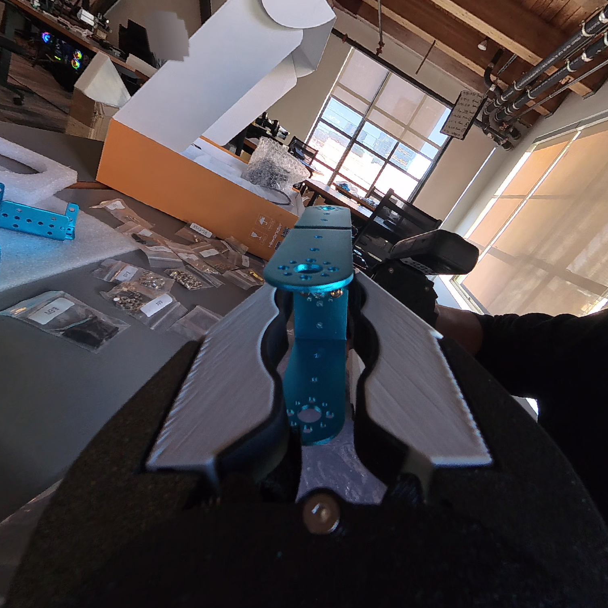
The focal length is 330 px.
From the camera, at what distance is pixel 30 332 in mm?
215

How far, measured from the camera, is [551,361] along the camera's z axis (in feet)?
1.28

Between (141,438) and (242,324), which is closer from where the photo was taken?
(141,438)

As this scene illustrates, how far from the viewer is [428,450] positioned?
0.208ft

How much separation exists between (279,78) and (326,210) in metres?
0.67

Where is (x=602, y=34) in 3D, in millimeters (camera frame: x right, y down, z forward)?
(2616, -2351, 2660)

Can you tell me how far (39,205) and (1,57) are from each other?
3.88 m

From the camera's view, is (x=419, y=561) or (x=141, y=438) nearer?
(x=419, y=561)

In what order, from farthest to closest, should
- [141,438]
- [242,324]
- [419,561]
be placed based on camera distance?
[242,324] > [141,438] > [419,561]

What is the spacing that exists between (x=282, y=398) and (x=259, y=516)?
0.03 meters

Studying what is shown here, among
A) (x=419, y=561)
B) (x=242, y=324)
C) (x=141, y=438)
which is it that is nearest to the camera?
(x=419, y=561)

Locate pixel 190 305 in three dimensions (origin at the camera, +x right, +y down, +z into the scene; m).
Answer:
(-0.109, 0.001, 0.324)

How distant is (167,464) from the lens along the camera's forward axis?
64 mm

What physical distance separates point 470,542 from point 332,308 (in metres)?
0.09

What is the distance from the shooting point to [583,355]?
0.36 m

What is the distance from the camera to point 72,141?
1.780ft

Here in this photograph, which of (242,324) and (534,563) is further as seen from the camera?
(242,324)

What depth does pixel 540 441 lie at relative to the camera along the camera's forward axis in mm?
64

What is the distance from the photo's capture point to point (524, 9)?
3498mm

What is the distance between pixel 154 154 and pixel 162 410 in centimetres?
46.0

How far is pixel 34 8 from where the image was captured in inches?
103.24

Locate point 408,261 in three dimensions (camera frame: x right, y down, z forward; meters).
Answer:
(0.106, -0.042, 0.320)

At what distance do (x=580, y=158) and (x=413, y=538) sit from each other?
4614 mm
